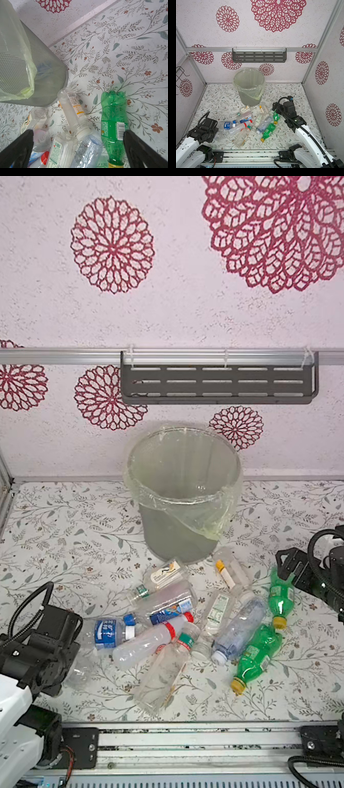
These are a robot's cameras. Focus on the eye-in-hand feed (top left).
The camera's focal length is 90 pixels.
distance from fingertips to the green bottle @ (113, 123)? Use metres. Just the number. 0.133
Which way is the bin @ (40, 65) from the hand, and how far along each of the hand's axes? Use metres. left by 0.108; up by 0.005; forward by 0.200
